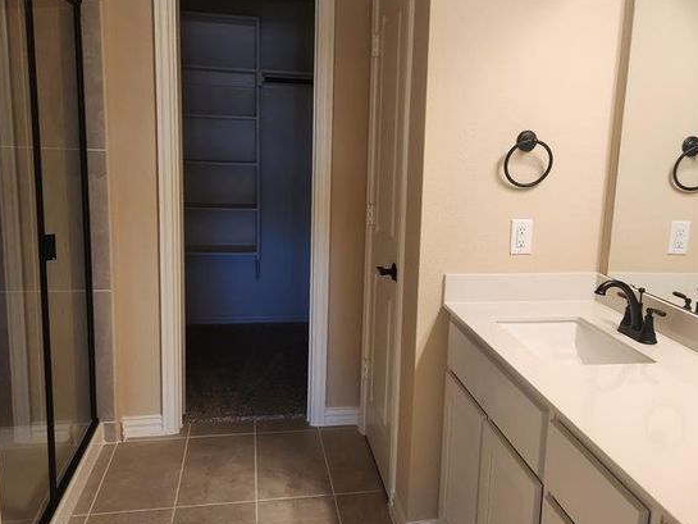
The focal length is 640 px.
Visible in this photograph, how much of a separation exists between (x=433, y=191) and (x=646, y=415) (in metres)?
1.01

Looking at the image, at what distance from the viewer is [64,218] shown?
2.58 meters

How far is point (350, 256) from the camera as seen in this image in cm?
315

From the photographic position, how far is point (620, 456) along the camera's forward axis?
1.13 meters

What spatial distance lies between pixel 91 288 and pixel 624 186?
7.36ft

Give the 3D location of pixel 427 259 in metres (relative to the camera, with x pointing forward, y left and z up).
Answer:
(2.12, -0.26, 0.01)

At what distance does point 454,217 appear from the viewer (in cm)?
209

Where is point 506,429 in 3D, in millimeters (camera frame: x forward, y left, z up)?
(1661, -417, -443)

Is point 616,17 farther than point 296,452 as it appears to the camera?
No

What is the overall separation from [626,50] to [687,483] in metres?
1.50

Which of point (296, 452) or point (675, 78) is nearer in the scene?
point (675, 78)

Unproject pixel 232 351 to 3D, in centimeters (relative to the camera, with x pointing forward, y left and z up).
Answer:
(434, 77, -60)

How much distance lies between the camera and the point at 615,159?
6.91ft

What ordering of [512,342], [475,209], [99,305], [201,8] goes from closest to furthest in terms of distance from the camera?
[512,342] < [475,209] < [99,305] < [201,8]

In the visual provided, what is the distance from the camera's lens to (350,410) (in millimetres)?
3291

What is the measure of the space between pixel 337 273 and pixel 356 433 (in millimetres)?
812

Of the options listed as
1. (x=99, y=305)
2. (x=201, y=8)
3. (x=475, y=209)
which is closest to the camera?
(x=475, y=209)

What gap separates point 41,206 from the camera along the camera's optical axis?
7.60 ft

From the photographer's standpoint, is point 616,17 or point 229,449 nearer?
point 616,17

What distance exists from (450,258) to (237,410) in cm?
180

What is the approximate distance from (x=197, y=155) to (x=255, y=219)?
0.61 m

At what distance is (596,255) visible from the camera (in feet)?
7.19

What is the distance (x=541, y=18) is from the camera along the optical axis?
6.60 feet
